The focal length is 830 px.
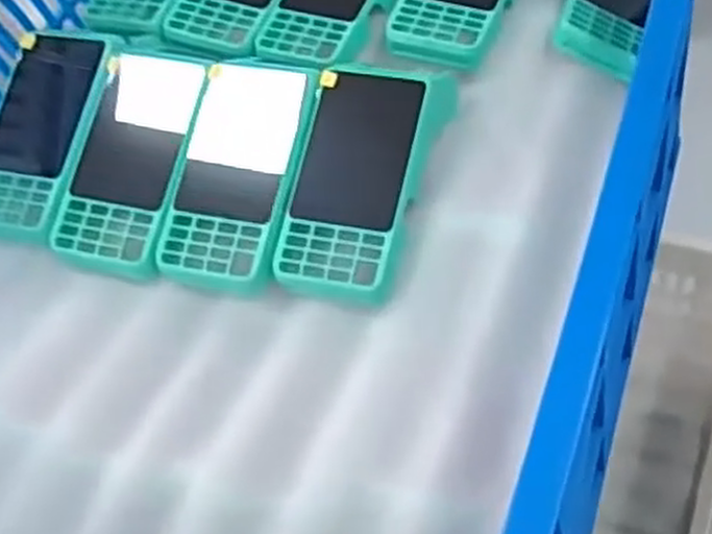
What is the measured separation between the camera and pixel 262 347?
0.52 meters

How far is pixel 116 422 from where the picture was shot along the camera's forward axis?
1.686 feet

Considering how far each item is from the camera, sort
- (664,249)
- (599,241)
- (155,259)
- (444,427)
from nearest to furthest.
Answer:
(599,241)
(444,427)
(155,259)
(664,249)

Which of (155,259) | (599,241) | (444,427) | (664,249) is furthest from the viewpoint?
(664,249)

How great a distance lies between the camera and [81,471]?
0.50 metres

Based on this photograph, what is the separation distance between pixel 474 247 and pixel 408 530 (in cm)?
17.1

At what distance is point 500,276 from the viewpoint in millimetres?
496

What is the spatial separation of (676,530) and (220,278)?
650 millimetres

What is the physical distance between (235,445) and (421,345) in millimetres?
116

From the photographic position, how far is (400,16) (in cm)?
59.6

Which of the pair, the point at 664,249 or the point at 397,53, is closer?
the point at 397,53

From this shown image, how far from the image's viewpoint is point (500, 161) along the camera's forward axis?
0.53 metres

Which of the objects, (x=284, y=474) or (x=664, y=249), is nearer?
(x=284, y=474)

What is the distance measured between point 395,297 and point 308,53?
0.679 ft

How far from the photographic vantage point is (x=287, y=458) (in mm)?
473

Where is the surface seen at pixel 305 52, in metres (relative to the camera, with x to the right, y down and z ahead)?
(-0.031, -0.154, 0.614)

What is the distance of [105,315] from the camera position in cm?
56.2

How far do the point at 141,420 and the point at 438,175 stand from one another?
0.742 feet

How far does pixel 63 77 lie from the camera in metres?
0.70

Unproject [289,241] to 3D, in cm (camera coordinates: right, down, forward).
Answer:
(-3.6, -1.6, 53.0)

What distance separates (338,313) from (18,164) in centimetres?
31.9

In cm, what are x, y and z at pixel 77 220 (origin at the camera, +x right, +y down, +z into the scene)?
(-17.1, -3.0, 58.8)

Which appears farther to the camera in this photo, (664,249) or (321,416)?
(664,249)
